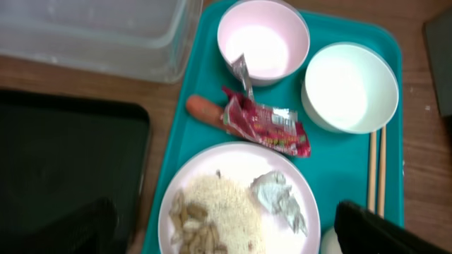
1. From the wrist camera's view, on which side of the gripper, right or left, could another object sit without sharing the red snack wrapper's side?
Left.
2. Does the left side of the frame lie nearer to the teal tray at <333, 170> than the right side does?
No.
